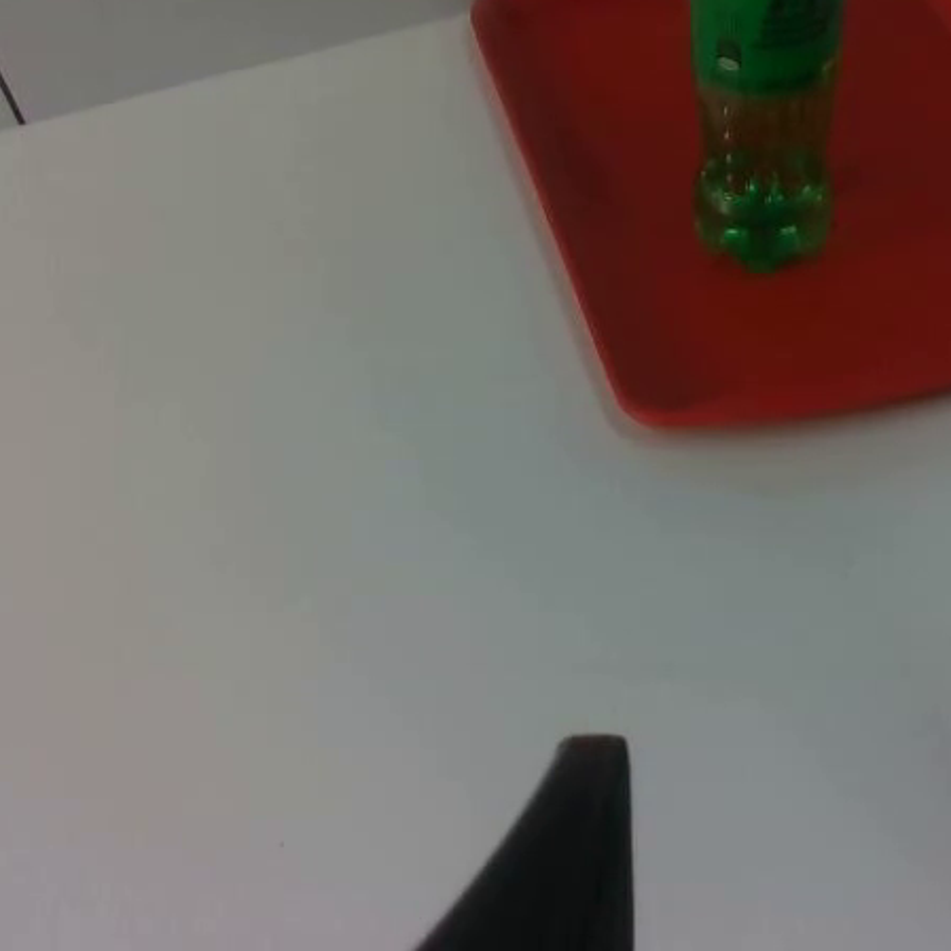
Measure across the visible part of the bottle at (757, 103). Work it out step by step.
Actual size ≈ 5.4 cm
Opposite edges: (700, 103), (831, 103)
Size in pixels = 831 − 700 = 131 px
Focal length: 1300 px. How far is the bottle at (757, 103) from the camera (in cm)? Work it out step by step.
Depth = focal length × actual size ÷ size in pixels = 1300 × 5.4 ÷ 131 = 53.6 cm
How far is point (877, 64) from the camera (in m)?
0.68
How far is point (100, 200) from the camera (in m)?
0.65
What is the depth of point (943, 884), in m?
0.41
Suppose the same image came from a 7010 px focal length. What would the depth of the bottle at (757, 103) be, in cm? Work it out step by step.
Depth = focal length × actual size ÷ size in pixels = 7010 × 5.4 ÷ 131 = 289.0 cm
